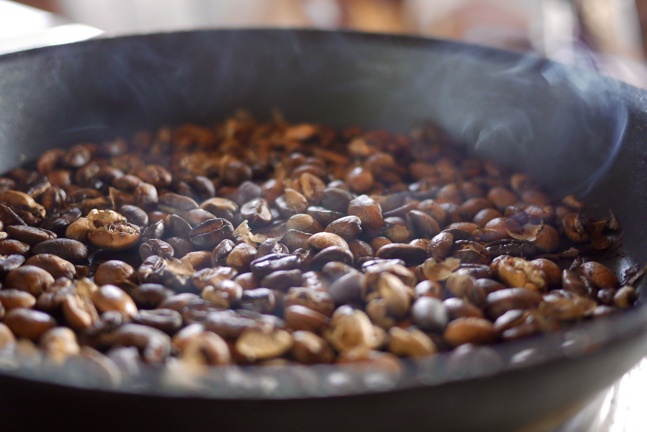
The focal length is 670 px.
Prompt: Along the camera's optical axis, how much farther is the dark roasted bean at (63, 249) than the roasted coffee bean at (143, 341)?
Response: approximately 0.030 m

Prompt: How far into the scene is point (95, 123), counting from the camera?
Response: approximately 0.190 m

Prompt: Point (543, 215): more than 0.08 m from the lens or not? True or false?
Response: true

